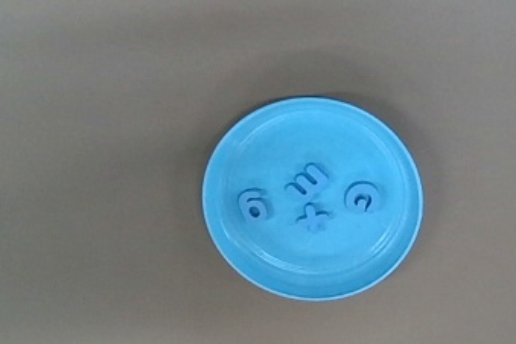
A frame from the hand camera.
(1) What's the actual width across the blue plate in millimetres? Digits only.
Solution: 197
